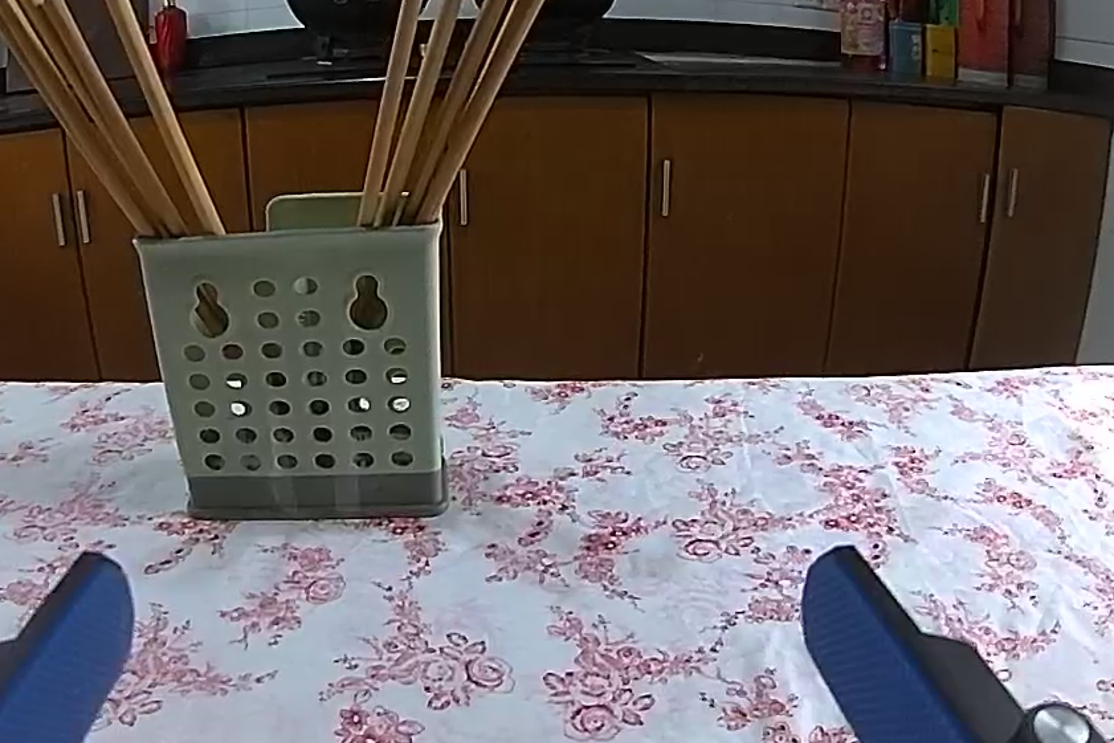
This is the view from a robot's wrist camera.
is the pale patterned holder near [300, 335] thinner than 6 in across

Yes

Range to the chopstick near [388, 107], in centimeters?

About 28.9 cm from the camera.

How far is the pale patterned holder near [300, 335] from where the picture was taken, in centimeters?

That's 34.4 cm.

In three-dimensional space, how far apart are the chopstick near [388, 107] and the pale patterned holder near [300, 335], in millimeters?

That's roughly 108 mm.

